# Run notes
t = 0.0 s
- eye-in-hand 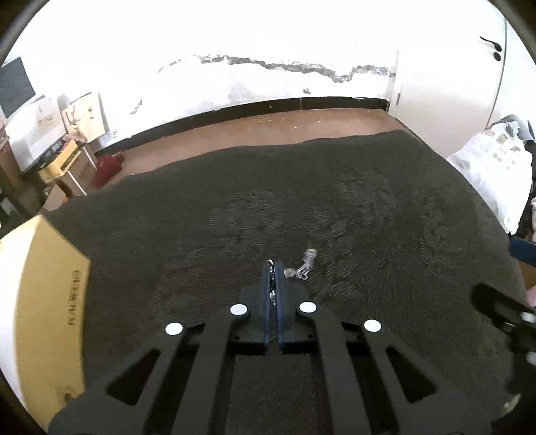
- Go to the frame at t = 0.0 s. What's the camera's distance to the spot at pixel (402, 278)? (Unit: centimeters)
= 17.8
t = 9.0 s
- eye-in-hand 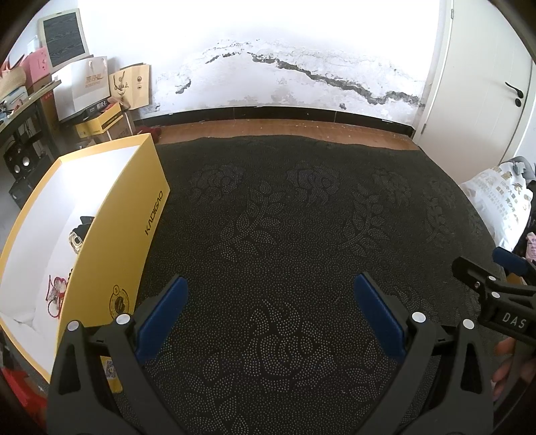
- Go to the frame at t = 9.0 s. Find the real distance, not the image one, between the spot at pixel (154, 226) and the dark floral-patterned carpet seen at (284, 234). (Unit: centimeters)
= 18.2
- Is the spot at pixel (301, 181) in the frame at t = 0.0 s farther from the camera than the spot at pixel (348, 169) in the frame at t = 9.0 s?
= No
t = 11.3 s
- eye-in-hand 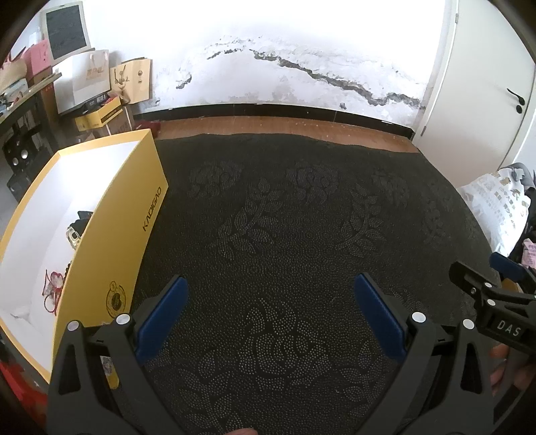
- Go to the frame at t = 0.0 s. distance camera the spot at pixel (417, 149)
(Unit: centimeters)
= 32.3
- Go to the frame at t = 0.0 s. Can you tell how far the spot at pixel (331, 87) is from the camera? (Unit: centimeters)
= 128.5
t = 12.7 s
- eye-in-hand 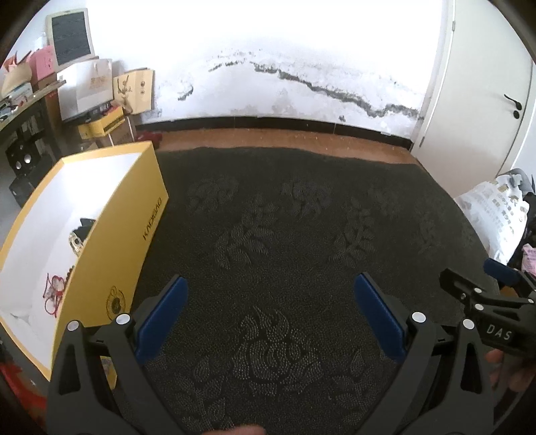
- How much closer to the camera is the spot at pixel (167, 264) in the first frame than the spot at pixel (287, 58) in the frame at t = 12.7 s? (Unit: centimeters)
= 91.2
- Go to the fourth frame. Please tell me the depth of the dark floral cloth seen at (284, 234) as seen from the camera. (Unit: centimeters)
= 28.8
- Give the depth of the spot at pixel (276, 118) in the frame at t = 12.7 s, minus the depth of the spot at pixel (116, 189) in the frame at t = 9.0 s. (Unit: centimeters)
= 129.8
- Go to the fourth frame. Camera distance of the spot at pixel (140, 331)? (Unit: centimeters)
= 6.2
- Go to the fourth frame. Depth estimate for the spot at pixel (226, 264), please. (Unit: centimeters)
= 25.0
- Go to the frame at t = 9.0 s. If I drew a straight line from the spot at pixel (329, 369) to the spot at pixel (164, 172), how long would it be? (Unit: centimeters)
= 39.8
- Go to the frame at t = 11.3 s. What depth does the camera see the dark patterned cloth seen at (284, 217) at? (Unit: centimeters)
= 28.4
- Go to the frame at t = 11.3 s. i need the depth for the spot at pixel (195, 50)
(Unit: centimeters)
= 101.6
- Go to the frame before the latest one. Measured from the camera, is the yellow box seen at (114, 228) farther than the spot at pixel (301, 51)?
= No
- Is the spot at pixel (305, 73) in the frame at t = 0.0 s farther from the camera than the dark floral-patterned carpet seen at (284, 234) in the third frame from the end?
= Yes
